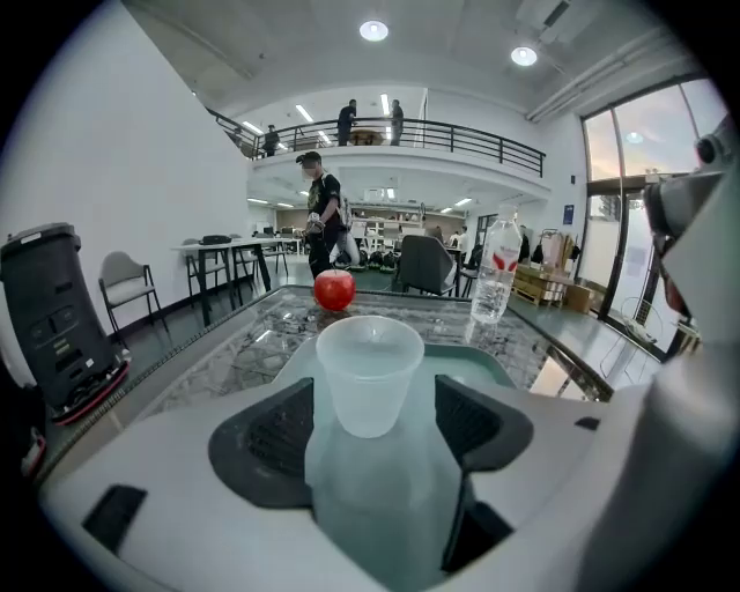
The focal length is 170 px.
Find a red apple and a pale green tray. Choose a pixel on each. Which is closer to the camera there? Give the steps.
Red apple: at (334, 289), depth ≈ 30.2 cm
Pale green tray: at (489, 365), depth ≈ 19.0 cm
Depths: 19.0 < 30.2
Answer: pale green tray
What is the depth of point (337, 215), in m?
1.593
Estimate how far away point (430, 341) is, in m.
0.261
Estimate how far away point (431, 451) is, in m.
0.106
